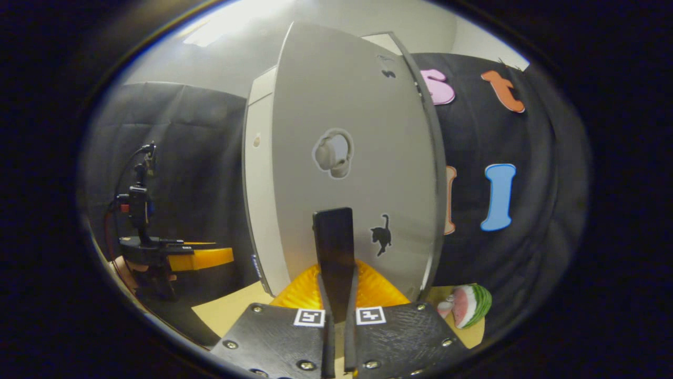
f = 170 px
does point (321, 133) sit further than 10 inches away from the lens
no

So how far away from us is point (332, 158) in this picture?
5.1 inches

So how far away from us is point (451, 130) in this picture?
16.1 inches

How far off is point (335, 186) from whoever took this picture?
5.2 inches

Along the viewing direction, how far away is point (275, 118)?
4.1 inches

